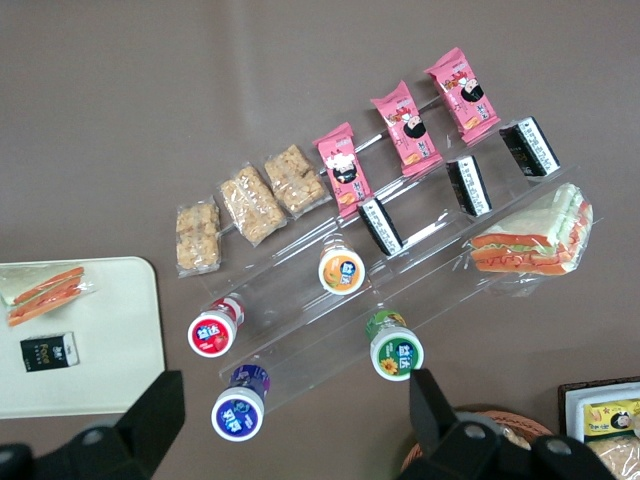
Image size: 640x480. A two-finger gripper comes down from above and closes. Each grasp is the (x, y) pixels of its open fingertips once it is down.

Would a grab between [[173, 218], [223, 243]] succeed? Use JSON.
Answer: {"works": false, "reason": "slips"}

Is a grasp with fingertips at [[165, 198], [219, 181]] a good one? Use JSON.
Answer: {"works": false, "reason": "misses"}

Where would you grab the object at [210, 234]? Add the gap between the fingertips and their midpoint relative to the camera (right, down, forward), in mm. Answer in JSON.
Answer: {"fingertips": [[173, 240], [226, 233]], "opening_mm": 84, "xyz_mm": [-192, -5, 596]}

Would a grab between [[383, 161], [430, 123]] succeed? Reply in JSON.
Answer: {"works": true}

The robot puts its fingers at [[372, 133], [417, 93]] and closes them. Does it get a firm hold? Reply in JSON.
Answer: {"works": true}

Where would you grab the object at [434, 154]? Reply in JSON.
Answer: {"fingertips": [[377, 147], [428, 120]]}

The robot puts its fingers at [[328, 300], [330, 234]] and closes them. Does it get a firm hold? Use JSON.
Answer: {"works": true}

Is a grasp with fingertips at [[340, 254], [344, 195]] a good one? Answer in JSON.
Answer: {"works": false, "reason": "finger_hits_object"}

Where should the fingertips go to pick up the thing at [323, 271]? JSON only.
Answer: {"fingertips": [[311, 273], [370, 261]]}

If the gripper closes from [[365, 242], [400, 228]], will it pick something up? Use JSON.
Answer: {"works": true}

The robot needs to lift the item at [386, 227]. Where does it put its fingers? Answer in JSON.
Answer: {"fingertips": [[360, 234], [395, 215]]}

